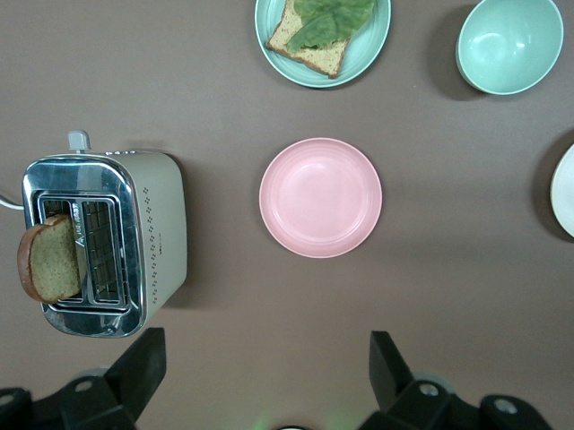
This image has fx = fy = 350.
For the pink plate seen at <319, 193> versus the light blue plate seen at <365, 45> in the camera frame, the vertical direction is down.
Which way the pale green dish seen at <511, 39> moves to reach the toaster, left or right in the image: left.
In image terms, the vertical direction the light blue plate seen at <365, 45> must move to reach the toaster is down.
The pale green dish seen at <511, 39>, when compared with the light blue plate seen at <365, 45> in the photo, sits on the right.
